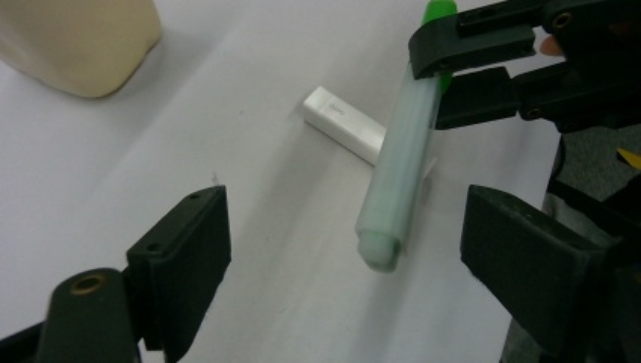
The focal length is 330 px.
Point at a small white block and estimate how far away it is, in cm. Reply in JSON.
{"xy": [343, 126], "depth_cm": 20.3}
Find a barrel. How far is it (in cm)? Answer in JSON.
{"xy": [396, 165], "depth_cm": 11.0}
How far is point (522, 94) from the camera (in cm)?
14.2
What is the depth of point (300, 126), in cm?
22.6
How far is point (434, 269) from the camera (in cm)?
19.3
